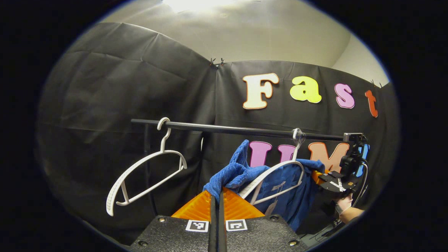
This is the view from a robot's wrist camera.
Which is further off, the point at column 295, row 63 or the rail at pixel column 236, row 130? The point at column 295, row 63 is more distant.
How far away from the viewer does the point at column 219, row 145 sit? (Unit: meters) Maybe 0.87 meters.
Estimate how far from the lens the point at column 239, row 104 is. (Unit: meters) Estimated at 0.89 meters.
